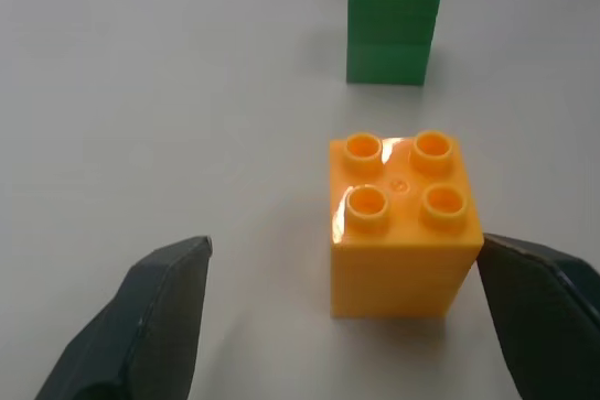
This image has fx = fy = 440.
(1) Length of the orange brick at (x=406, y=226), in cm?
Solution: 4.5 centimetres.
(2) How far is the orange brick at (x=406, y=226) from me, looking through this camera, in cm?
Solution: 8.9 centimetres.
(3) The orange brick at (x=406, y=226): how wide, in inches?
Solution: 1.2 inches.
